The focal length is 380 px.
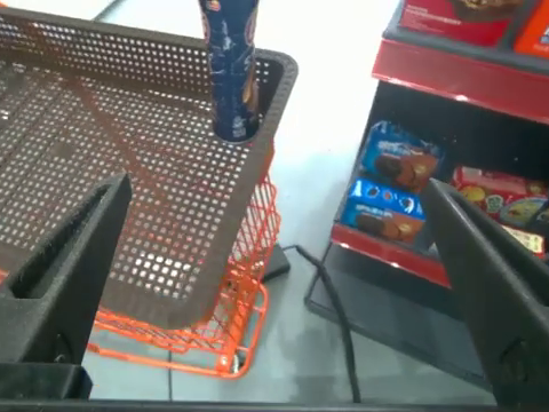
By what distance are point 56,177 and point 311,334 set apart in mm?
927

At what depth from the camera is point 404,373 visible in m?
1.120

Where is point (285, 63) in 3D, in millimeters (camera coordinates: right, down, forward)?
(12, -177, 479)

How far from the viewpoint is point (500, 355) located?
0.094 meters

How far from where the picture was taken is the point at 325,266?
1210 millimetres

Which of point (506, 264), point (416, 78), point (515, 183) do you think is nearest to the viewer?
point (506, 264)

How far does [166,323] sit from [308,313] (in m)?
0.959

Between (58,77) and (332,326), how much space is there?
3.274 feet

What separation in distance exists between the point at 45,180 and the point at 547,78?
0.571 meters

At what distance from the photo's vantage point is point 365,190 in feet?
2.338

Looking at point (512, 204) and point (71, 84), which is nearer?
point (71, 84)

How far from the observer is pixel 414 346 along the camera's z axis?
109.6 cm

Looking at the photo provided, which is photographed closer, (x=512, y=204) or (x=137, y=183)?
(x=137, y=183)

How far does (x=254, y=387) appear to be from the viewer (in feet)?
3.574

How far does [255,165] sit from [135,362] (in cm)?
90.0

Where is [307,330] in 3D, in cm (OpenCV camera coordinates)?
(9.9, 38.9, 118.9)

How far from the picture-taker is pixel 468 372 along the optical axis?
106.9cm

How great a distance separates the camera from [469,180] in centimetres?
71.4

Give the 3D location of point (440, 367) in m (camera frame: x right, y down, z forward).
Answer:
(0.470, 0.461, 1.103)

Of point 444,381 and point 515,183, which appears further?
point 444,381

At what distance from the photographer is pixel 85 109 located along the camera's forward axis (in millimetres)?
529

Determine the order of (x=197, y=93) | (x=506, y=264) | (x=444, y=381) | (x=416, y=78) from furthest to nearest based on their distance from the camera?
(x=444, y=381) > (x=197, y=93) > (x=416, y=78) > (x=506, y=264)

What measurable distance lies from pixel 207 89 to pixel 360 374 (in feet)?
3.104
